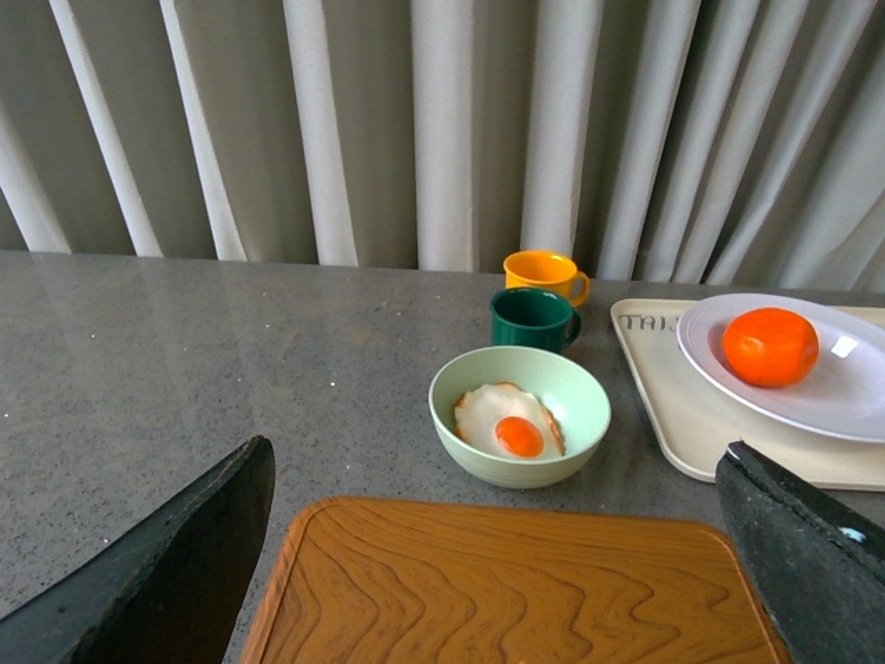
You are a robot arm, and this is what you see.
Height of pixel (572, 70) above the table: 0.237 m
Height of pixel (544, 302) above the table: 0.053 m
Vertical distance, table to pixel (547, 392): 0.025 m
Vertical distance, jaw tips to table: 0.227 m
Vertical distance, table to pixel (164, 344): 0.000 m
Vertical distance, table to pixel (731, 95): 0.218 m
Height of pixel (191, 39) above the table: 0.263 m
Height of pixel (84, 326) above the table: 0.000 m
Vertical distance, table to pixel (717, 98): 0.216 m
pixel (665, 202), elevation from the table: 0.100 m
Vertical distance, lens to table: 0.299 m
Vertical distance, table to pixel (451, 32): 0.270 m
